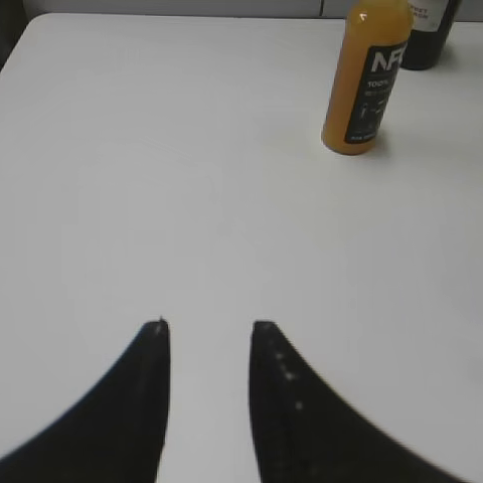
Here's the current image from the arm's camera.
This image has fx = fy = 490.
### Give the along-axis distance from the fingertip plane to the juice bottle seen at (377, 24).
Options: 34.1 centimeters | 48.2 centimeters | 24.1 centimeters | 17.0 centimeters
34.1 centimeters

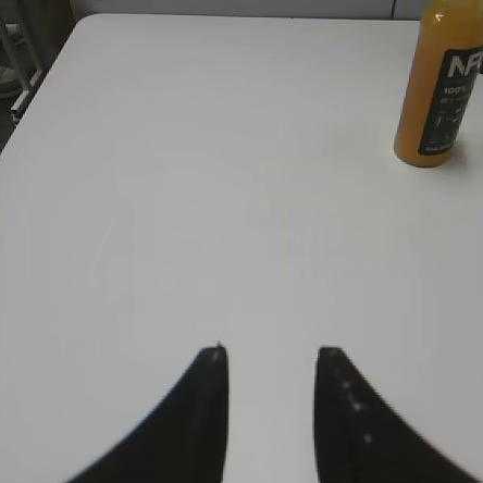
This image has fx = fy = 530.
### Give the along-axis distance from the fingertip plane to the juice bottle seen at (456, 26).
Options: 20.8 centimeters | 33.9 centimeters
33.9 centimeters

